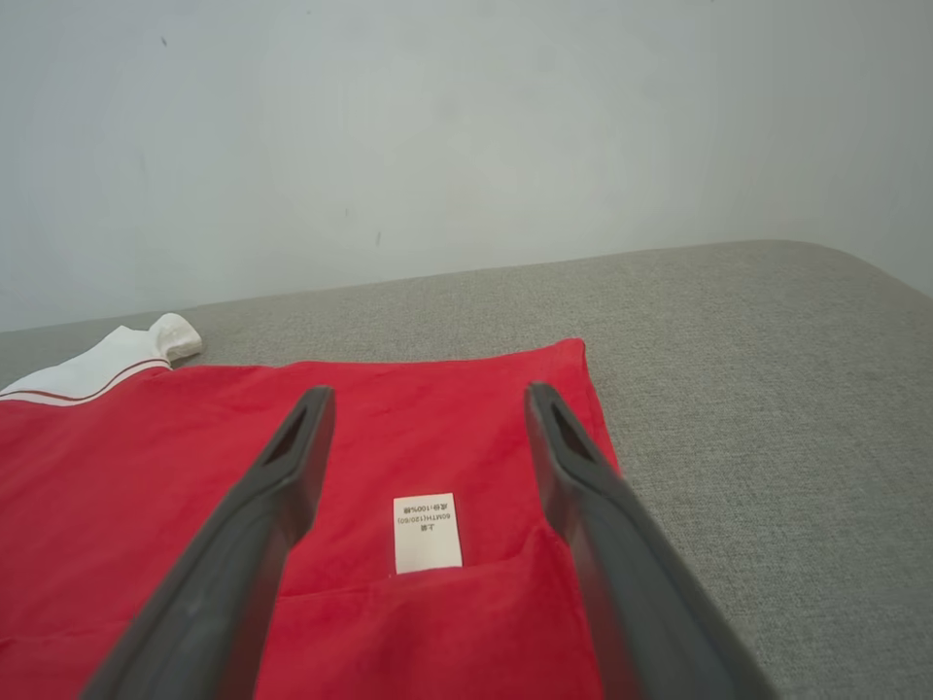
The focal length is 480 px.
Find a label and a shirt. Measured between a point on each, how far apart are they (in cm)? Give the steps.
Label: at (428, 535), depth ≈ 19.5 cm
Shirt: at (163, 456), depth ≈ 26.0 cm
Difference in the image plane ≈ 14.8 cm
Depth difference = 26.0 − 19.5 = 6.5 cm
Straight-line distance = √(difference in the image plane² + depth difference²) = √(14.8² + 6.5²) = 16.2 cm
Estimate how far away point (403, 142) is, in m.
0.534
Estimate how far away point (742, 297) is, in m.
0.336
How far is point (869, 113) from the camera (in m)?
0.486
